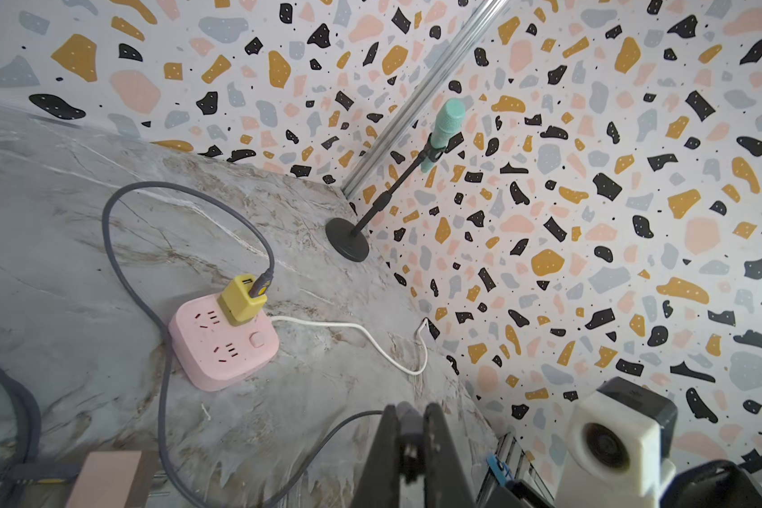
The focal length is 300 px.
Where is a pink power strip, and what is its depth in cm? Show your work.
Pixel: (220, 351)
Edges: (203, 297), (243, 378)
Span in pixels = √((243 − 203)² + (378 − 297)²) = 90 px
True span ≈ 10.1 cm
Depth = focal length × true span ÷ span in pixels = 300 × 10.1 ÷ 90 = 33.7 cm
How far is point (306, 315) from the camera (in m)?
0.48
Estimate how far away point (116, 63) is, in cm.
40.6
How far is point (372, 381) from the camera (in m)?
0.50
